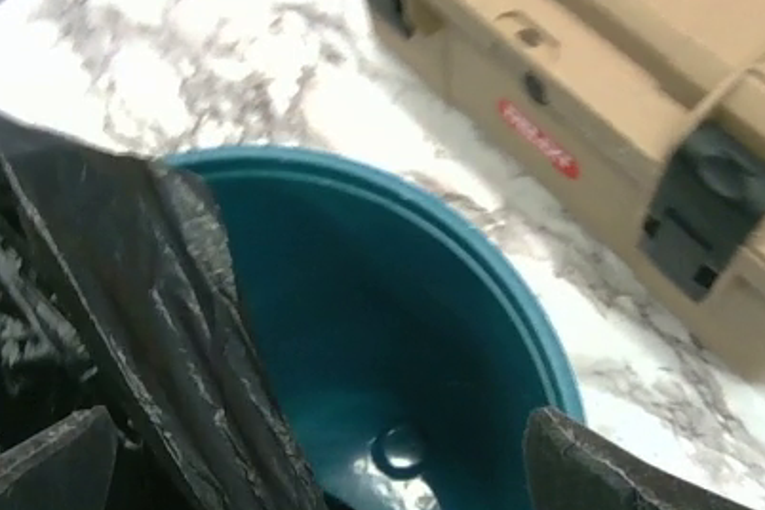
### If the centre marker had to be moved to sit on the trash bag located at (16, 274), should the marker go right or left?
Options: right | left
left

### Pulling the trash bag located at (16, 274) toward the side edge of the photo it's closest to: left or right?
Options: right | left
left

